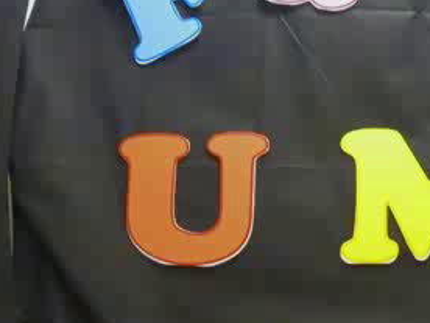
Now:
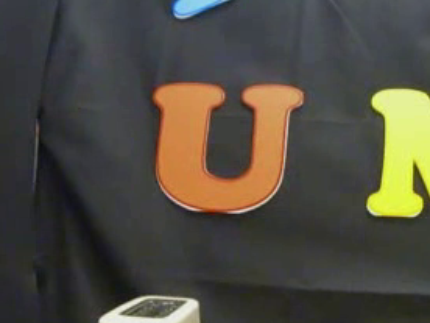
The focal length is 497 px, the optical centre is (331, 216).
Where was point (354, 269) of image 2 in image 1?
[333, 318]
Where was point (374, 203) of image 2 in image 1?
[348, 251]
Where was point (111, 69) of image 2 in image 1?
[77, 121]
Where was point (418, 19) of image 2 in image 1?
[386, 50]
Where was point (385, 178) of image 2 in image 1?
[358, 224]
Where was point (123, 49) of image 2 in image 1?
[88, 99]
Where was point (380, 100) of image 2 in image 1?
[350, 141]
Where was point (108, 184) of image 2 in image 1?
[81, 240]
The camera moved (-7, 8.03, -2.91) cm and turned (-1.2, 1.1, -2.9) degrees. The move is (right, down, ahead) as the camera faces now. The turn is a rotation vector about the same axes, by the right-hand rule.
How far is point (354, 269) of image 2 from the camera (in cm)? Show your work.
Match in image 1: (333, 318)
Lens distortion: too large to triangulate
Depth ≈ 91.1 cm
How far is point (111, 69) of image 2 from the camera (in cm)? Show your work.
Match in image 1: (77, 121)
Lens distortion: too large to triangulate
Depth ≈ 92.0 cm
